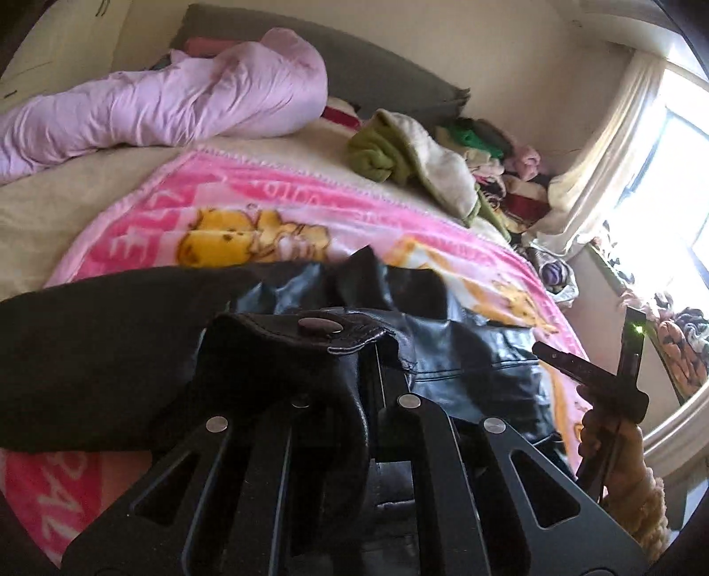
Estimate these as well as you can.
1. distance camera point <425, 274>
Answer in centimeters. Leave out the unit.
40.3
2. Along the viewing direction, how far away is point <443, 68>, in centimeters? Leave out the unit.
154.2
3. Quick one: depth of point <549, 367>, in centimeters? Leave out the unit.
41.1
4. Of the two, point <280, 106> and point <337, 253>, which one is farther back?
point <280, 106>
